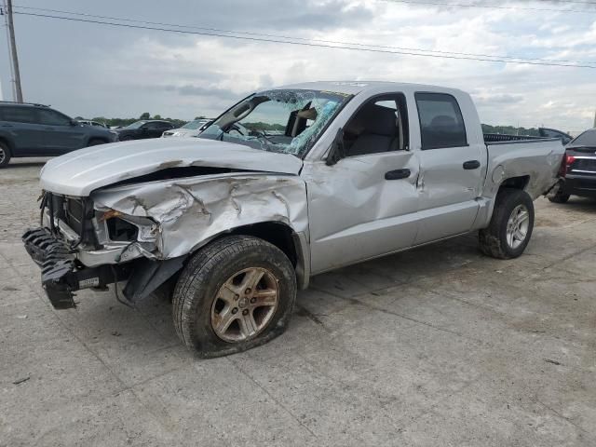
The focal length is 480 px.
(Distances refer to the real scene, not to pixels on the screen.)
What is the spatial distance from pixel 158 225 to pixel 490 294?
3.14 meters

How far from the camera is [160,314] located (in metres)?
3.89

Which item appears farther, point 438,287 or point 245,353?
point 438,287

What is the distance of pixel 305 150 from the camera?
357 centimetres

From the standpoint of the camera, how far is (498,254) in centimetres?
549

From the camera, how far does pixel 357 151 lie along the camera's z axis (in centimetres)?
393

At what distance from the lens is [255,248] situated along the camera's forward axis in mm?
3178

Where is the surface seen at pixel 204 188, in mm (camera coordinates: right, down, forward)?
(-583, -217, 3004)

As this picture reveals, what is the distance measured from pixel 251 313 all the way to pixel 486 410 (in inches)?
61.5

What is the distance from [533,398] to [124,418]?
2.32 metres

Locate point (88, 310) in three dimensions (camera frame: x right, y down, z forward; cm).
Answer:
(-172, 71, 395)

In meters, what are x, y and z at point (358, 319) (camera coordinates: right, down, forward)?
(0.49, 0.77, 3.86)

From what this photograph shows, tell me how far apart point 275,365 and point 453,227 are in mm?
2478

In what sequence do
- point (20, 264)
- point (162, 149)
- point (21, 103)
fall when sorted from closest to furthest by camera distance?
point (162, 149) < point (20, 264) < point (21, 103)

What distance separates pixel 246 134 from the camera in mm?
4176

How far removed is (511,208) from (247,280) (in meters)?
3.48

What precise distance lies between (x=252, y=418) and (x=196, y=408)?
0.33 m

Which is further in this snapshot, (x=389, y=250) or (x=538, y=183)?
(x=538, y=183)

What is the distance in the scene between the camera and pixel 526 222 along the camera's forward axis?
573 centimetres

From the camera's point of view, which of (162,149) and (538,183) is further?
(538,183)

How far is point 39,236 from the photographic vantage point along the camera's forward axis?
335 cm

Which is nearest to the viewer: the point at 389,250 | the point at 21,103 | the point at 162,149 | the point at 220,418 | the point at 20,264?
the point at 220,418

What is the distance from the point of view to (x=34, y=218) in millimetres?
7055
